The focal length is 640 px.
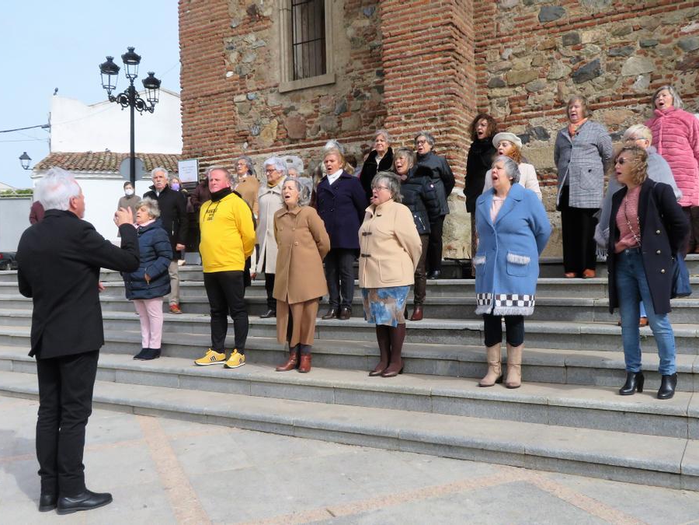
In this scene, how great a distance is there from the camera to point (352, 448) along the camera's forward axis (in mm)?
4458

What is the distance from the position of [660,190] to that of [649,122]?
1.97 meters

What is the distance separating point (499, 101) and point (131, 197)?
5.81 m

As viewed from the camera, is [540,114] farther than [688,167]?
Yes

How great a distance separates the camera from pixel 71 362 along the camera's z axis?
3.57m

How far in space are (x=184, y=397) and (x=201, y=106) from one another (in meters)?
8.24

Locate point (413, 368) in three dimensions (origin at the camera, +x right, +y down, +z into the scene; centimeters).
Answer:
(54, 89, 542)

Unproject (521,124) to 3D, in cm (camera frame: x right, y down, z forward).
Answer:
(254, -203, 944)

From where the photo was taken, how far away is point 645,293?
4.26 metres

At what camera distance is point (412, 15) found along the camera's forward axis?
9350mm

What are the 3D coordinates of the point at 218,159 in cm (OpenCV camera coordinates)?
(-250, -197, 1243)

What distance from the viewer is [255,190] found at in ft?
25.4

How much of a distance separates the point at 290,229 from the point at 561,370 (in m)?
2.60

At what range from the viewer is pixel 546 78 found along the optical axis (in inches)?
362

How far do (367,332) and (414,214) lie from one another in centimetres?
127

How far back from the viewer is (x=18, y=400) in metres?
6.40

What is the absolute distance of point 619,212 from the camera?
4.44m

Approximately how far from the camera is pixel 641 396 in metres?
4.25

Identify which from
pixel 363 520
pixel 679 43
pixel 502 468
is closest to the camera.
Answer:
pixel 363 520

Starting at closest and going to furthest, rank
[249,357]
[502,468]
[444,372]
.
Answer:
[502,468]
[444,372]
[249,357]

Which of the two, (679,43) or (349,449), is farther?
(679,43)

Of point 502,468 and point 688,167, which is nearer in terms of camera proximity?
point 502,468

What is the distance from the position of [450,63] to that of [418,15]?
878mm
